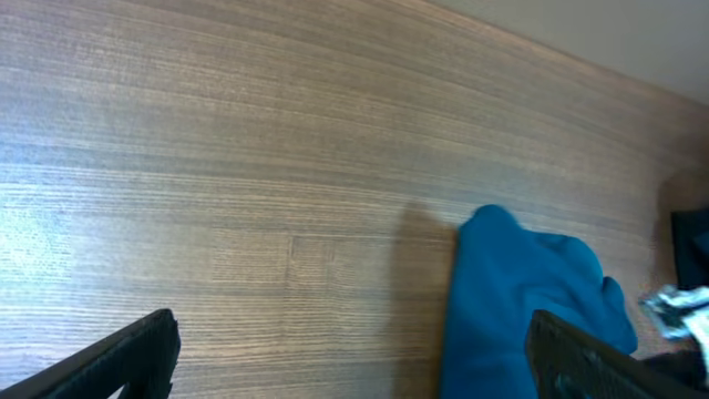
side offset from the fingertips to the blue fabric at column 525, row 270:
17.0 centimeters to the right.
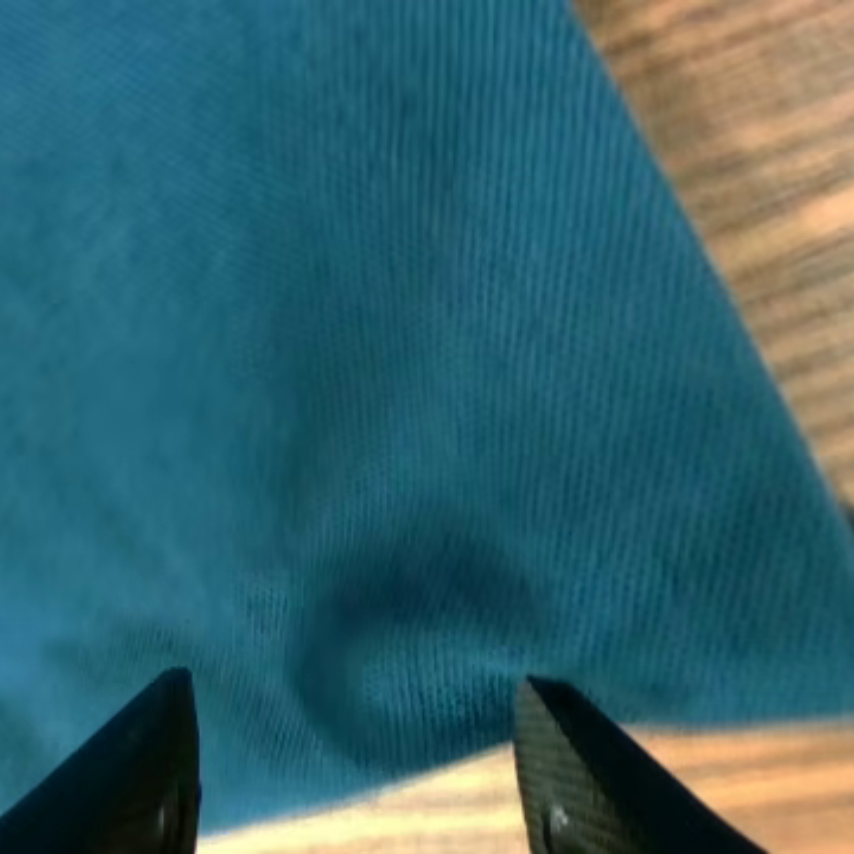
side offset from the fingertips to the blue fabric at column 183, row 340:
2.3 centimeters to the left.
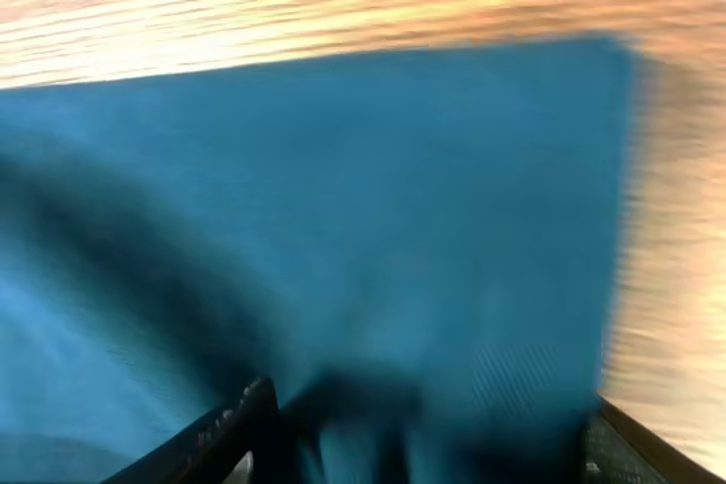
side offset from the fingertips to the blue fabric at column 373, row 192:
1.2 centimeters to the left.
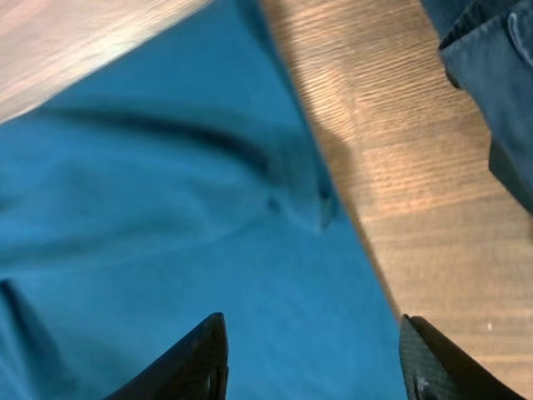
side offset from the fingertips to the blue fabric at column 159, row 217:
13.4 centimeters to the left.
